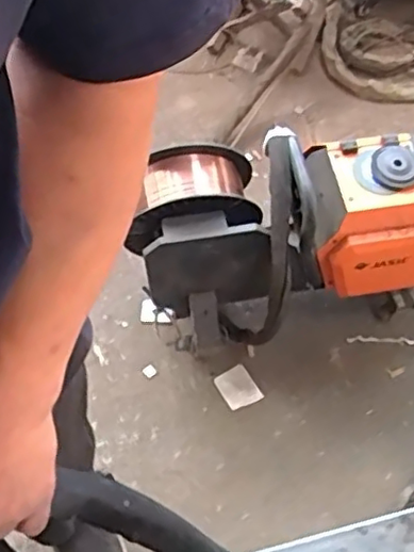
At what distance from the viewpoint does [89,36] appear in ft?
1.052

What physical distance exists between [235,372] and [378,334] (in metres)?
0.320

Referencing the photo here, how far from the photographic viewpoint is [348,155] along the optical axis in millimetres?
1222

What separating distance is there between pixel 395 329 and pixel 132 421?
584mm

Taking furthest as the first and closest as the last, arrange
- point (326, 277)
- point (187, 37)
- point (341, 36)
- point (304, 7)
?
point (341, 36) > point (304, 7) > point (326, 277) > point (187, 37)

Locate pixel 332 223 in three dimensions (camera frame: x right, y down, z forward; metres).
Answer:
(0.225, -0.094, 1.183)

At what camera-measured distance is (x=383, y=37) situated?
70.95 inches

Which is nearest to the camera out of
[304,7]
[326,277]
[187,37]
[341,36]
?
[187,37]

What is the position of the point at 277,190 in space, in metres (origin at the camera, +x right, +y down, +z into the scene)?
(0.119, -0.144, 1.119)

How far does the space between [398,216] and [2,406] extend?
2.973 feet

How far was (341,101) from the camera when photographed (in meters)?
1.780

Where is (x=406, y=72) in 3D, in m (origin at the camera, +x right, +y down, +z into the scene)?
(0.543, -0.553, 1.794)

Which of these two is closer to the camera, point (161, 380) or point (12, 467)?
point (12, 467)

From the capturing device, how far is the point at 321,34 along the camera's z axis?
1876mm

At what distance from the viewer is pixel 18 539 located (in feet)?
3.779

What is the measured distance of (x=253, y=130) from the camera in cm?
176.8

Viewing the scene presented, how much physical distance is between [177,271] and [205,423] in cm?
34.4

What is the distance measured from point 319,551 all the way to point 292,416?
3.003 ft

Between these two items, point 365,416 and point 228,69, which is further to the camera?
point 228,69

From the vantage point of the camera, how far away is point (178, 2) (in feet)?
1.045

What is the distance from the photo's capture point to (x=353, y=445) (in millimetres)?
1302

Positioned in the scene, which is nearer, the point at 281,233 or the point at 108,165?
the point at 108,165

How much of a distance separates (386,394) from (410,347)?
0.391 feet
